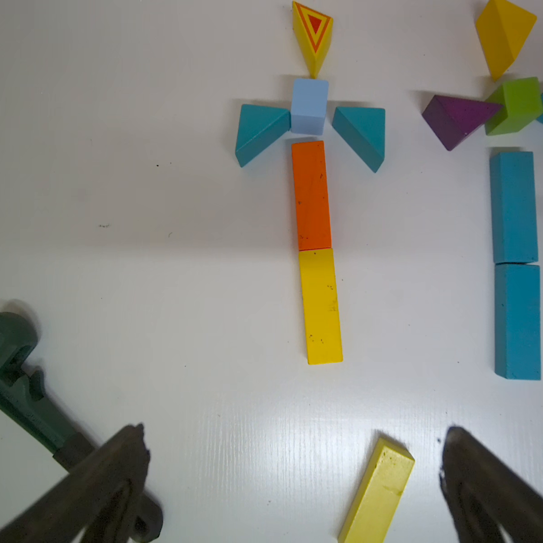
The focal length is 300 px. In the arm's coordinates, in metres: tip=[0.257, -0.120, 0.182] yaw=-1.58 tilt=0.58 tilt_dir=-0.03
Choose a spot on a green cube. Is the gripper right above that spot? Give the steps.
Green cube: at (513, 105)
Spot straight below the gripper: (292, 355)
Offset right in the image ≈ 0.182 m
Offset up in the image ≈ 0.193 m
Image right, in the arm's axes = (cos(yaw), sin(yaw)) = (cos(-1.58), sin(-1.58)) = (-0.009, -1.000)
Image up, in the arm's axes = (-sin(yaw), cos(yaw)) = (1.000, -0.009)
Move = offset right · image right + offset up · image up = 0.182 · (-0.009, -1.000) + 0.193 · (1.000, -0.009) = (0.191, -0.184) m
Target = tip + move = (0.257, -0.120) + (0.191, -0.184) = (0.448, -0.304) m
Length of the move = √(0.191² + (-0.184)²) = 0.265 m
Lined up (within 0.02 m)? 0.265 ≥ 0.02, so no
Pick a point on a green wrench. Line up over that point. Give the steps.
Green wrench: at (7, 376)
Spot straight below the gripper: (292, 355)
Offset right in the image ≈ -0.240 m
Offset up in the image ≈ -0.013 m
Image right, in the arm's axes = (cos(yaw), sin(yaw)) = (cos(-1.58), sin(-1.58)) = (-0.009, -1.000)
Image up, in the arm's axes = (-sin(yaw), cos(yaw)) = (1.000, -0.009)
Move = offset right · image right + offset up · image up = -0.240 · (-0.009, -1.000) + (-0.013) · (1.000, -0.009) = (-0.011, 0.240) m
Target = tip + move = (0.257, -0.120) + (-0.011, 0.240) = (0.246, 0.120) m
Length of the move = √((-0.011)² + 0.240²) = 0.240 m
Lined up before moving (within 0.02 m)? 0.240 ≥ 0.02, so no
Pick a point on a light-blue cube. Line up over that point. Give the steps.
Light-blue cube: at (310, 105)
Spot straight below the gripper: (292, 355)
Offset right in the image ≈ 0.015 m
Offset up in the image ≈ 0.195 m
Image right, in the arm's axes = (cos(yaw), sin(yaw)) = (cos(-1.58), sin(-1.58)) = (-0.009, -1.000)
Image up, in the arm's axes = (-sin(yaw), cos(yaw)) = (1.000, -0.009)
Move = offset right · image right + offset up · image up = 0.015 · (-0.009, -1.000) + 0.195 · (1.000, -0.009) = (0.195, -0.017) m
Target = tip + move = (0.257, -0.120) + (0.195, -0.017) = (0.452, -0.137) m
Length of the move = √(0.195² + (-0.017)²) = 0.196 m
Lined up before moving (within 0.02 m)? 0.196 ≥ 0.02, so no
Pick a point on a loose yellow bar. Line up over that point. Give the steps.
Loose yellow bar: at (378, 493)
Spot straight below the gripper: (292, 355)
Offset right in the image ≈ 0.069 m
Offset up in the image ≈ -0.100 m
Image right, in the arm's axes = (cos(yaw), sin(yaw)) = (cos(-1.58), sin(-1.58)) = (-0.009, -1.000)
Image up, in the arm's axes = (-sin(yaw), cos(yaw)) = (1.000, -0.009)
Move = offset right · image right + offset up · image up = 0.069 · (-0.009, -1.000) + (-0.100) · (1.000, -0.009) = (-0.101, -0.068) m
Target = tip + move = (0.257, -0.120) + (-0.101, -0.068) = (0.156, -0.188) m
Length of the move = √((-0.101)² + (-0.068)²) = 0.122 m
Lined up before moving (within 0.02 m)? 0.122 ≥ 0.02, so no
